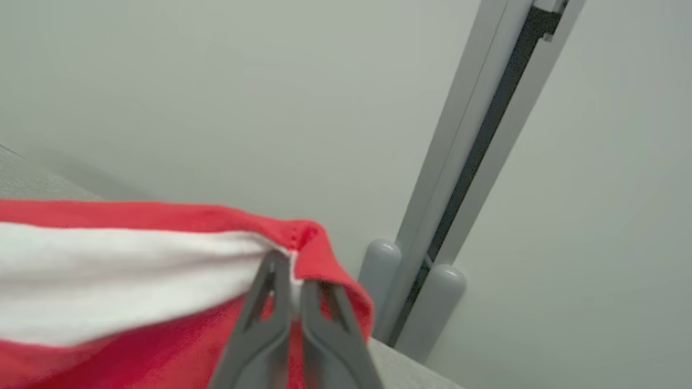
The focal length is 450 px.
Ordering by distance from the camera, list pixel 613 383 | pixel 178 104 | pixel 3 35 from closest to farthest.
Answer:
pixel 613 383, pixel 178 104, pixel 3 35

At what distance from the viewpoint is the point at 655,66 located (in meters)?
0.34

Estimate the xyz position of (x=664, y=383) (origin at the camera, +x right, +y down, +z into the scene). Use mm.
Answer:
(295, 175, 420)

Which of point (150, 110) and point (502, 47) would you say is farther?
point (150, 110)

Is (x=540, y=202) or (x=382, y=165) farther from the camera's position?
(x=382, y=165)

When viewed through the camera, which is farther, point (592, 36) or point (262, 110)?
point (262, 110)

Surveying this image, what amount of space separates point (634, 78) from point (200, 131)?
43.3cm

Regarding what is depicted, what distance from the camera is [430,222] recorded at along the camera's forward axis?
1.539 ft

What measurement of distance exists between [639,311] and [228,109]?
455 mm

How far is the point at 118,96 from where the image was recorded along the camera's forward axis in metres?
0.58

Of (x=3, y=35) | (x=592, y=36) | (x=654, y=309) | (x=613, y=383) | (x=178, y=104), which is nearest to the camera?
(x=592, y=36)

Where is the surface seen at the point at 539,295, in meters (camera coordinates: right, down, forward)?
(0.187, 0.098, 0.446)

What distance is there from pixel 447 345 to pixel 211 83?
0.41 m

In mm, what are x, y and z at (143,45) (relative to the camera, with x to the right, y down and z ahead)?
(-244, -180, 533)

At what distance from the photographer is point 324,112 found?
0.46 metres

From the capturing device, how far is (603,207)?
1.285 ft

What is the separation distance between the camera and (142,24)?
0.52 metres

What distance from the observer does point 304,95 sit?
0.47 metres

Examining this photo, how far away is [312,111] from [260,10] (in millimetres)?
109

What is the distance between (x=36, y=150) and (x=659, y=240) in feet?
2.83

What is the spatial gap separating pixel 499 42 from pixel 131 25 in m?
0.41

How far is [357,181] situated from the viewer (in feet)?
1.57

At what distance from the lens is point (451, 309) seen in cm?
48.9
